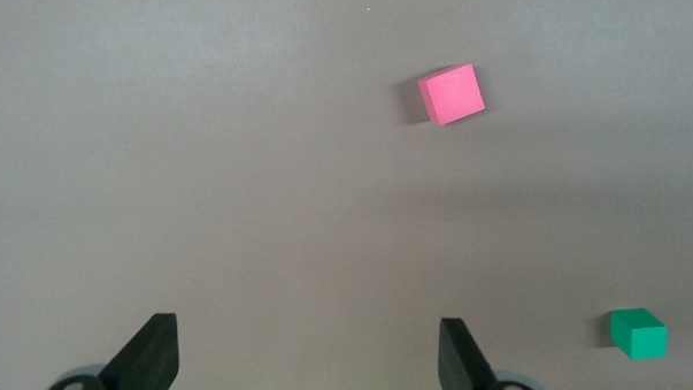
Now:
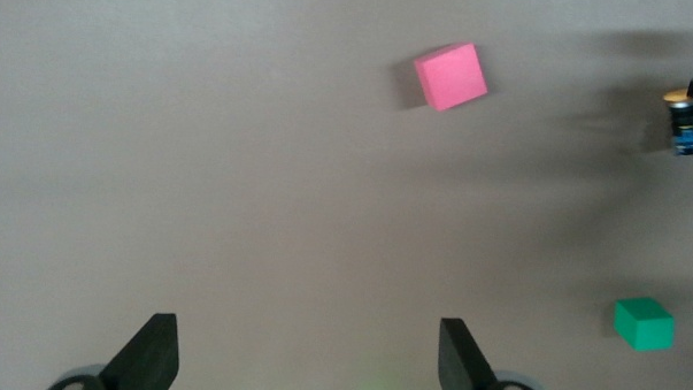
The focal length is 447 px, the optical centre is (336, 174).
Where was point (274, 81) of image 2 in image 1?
[288, 97]
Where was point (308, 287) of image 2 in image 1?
[316, 294]
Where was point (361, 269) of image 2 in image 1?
[367, 277]
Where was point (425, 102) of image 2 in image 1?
[428, 118]
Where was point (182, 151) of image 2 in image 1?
[200, 161]
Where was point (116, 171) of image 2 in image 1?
[138, 180]
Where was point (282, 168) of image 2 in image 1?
[294, 179]
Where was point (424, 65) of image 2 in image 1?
[427, 83]
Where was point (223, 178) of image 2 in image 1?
[238, 188]
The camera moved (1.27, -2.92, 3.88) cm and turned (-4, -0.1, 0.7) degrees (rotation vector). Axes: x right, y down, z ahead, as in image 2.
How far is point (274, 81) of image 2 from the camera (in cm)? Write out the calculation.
Match in image 1: (288, 97)
Lens distortion: small
Corrected for the turn = (288, 97) rotated by (4, 0.1, -0.7) degrees = (287, 65)
Shift in y = 65 − 81 = -16 px
Pixels from centre = 65 − 174 = -109 px
Depth = (focal length × move down − pixels from centre × move ahead) ÷ shift = (447 × (-2.92) − (-109) × 3.88) ÷ (-16) = (-1305.24 − (-422.92)) ÷ (-16) = -882.32 ÷ (-16) = 55.1 cm
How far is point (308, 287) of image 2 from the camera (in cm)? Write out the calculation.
Match in image 1: (316, 294)
Lens distortion: small
Corrected for the turn = (316, 294) rotated by (4, 0.1, -0.7) degrees = (318, 261)
Shift in y = 261 − 287 = -26 px
Pixels from centre = 261 − 174 = 87 px
Depth = (focal length × move down − pixels from centre × move ahead) ÷ shift = (447 × (-2.92) − 87 × 3.88) ÷ (-26) = (-1305.24 − 337.56) ÷ (-26) = -1642.8 ÷ (-26) = 63.2 cm
